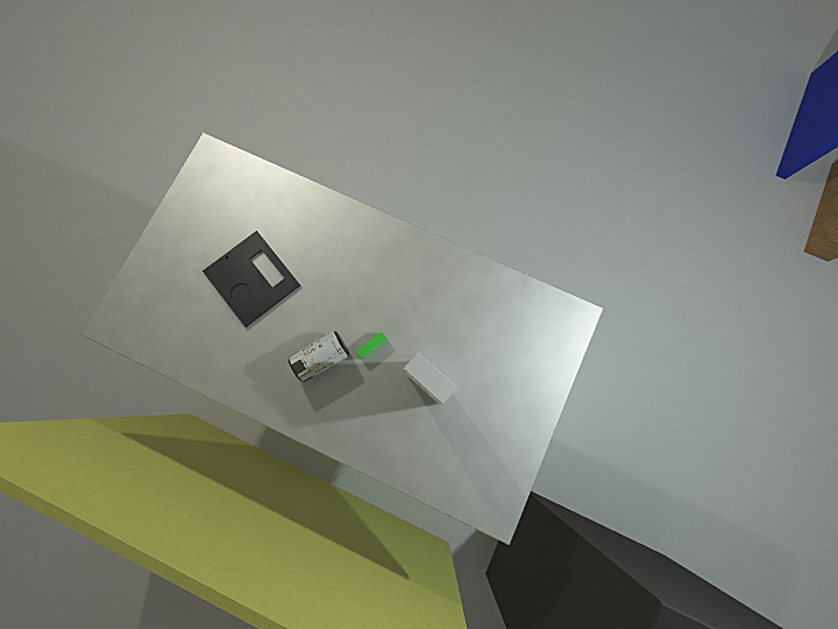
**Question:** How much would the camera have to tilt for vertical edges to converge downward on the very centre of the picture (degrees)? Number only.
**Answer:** 11

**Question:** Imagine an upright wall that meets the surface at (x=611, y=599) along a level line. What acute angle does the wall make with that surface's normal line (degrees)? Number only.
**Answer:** 90

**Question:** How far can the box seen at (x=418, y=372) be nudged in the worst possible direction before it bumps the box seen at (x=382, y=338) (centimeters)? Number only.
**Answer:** 8.5

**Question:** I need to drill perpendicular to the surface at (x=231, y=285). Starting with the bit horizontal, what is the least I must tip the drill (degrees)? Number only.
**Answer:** 84

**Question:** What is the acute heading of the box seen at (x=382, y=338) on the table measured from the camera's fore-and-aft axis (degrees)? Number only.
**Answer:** 52

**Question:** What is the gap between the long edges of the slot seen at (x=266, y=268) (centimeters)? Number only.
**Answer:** 3.6

